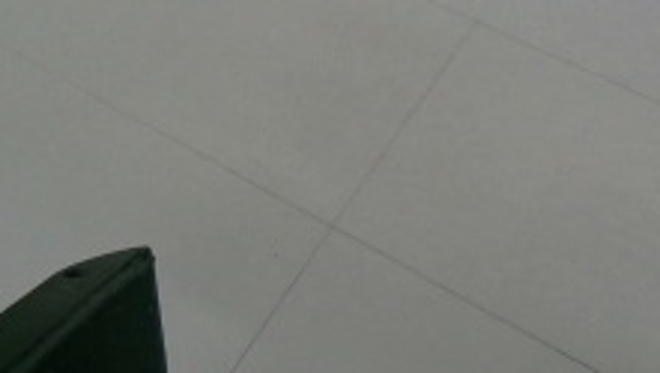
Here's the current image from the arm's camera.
**Question:** Taking depth into account, what's the distance between the surface at (524, 135) and the surface at (506, 82) in cm?
**Answer:** 2.2 cm

**Question:** Taking depth into account, what's the distance between the surface at (255, 138) and the surface at (518, 290) in cm?
**Answer:** 9.8 cm

**Question:** Taking depth into account, what's the distance between the surface at (353, 123) and the surface at (464, 299) in cm?
**Answer:** 7.0 cm

**Question:** For this image, is the camera closer to the surface at (255, 138) or not, when compared with the surface at (518, 290)?
**Answer:** Nope

